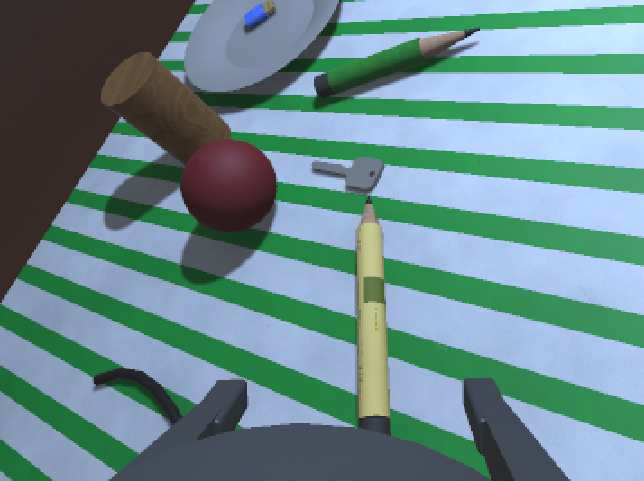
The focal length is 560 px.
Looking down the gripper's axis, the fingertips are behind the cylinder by 19.9 centimeters.
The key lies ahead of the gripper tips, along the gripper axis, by 17.2 centimeters.
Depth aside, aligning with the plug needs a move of 9.5 centimeters left and 19.1 centimeters up.
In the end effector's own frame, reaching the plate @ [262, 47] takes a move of 9.0 centimeters left, 16.1 centimeters up and 28.7 centimeters forward.
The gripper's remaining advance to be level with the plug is 30.0 centimeters.
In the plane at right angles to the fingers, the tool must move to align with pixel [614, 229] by 11.2 centimeters right and 3.8 centimeters up.
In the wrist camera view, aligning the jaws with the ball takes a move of 7.9 centimeters left and 5.5 centimeters up.
